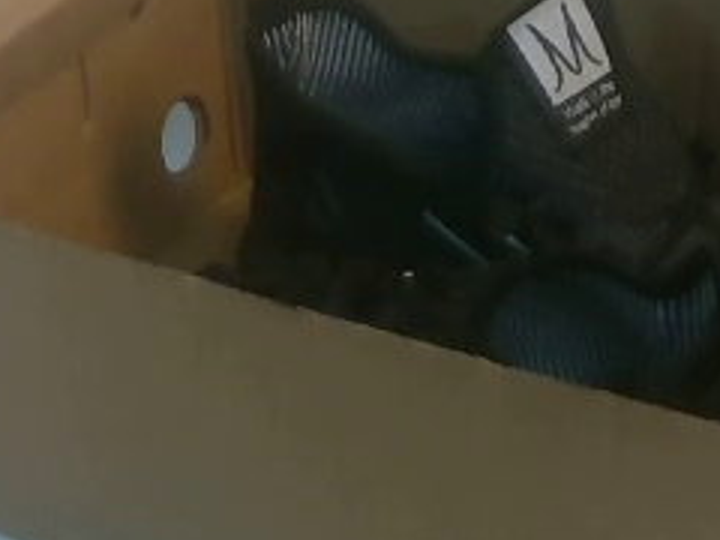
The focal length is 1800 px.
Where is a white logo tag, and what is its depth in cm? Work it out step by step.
Location: (556, 37)
Opposite edges: (538, 4), (589, 85)
Size in the image = sqrt((589 - 538)^2 + (85 - 4)^2) = 96 px
Actual size ≈ 2.8 cm
Depth = focal length * actual size / size in the image = 1800 * 2.8 / 96 = 52.5 cm
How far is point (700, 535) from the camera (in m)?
0.40
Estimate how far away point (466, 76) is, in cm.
56.5
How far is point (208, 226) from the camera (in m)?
0.66
